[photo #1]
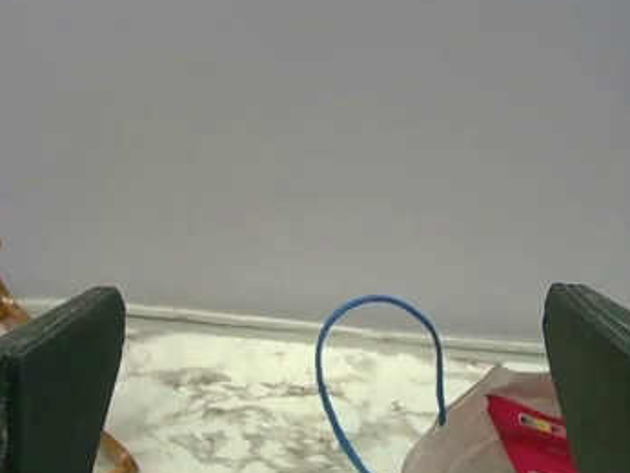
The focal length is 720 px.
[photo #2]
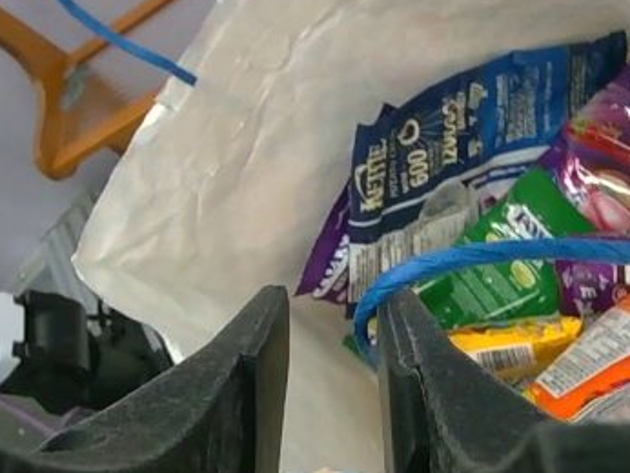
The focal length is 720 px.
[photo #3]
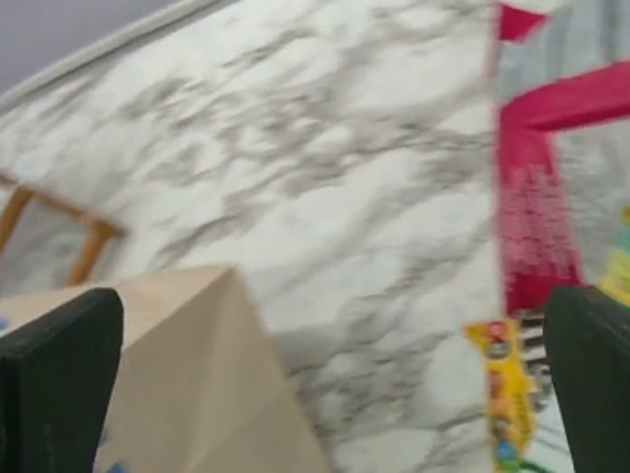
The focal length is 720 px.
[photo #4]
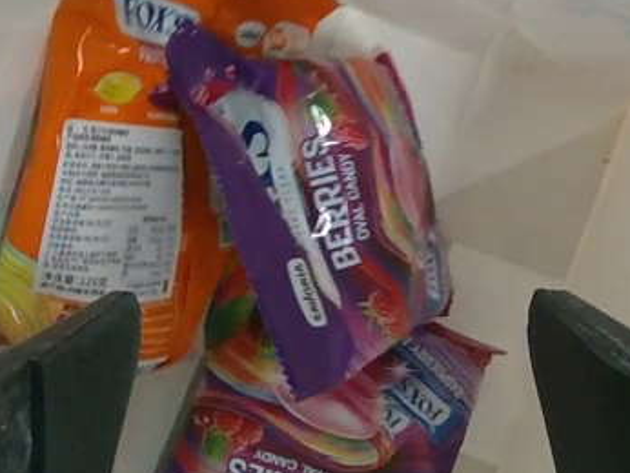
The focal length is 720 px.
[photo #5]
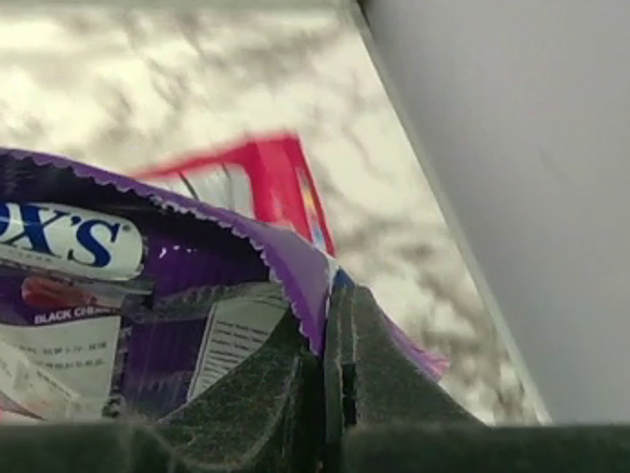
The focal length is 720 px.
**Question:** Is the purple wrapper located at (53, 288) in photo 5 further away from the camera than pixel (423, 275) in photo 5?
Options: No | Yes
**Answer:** No

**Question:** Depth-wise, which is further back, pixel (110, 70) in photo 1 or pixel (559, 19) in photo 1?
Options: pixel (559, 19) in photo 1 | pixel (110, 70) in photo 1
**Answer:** pixel (110, 70) in photo 1

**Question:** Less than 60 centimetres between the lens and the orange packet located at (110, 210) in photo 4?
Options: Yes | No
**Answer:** Yes

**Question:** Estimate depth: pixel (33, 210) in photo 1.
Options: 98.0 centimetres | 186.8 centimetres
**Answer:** 98.0 centimetres

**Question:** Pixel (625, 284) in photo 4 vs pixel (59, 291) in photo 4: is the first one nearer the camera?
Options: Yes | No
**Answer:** No

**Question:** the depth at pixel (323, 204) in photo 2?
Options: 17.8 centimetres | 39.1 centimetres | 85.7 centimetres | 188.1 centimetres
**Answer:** 39.1 centimetres

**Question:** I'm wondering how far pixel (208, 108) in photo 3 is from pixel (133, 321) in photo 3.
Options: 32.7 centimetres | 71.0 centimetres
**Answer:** 32.7 centimetres

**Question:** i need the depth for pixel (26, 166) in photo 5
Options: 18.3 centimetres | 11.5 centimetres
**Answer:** 11.5 centimetres

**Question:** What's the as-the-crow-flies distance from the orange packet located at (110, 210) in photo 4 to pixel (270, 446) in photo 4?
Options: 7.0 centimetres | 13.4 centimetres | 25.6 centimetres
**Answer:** 13.4 centimetres

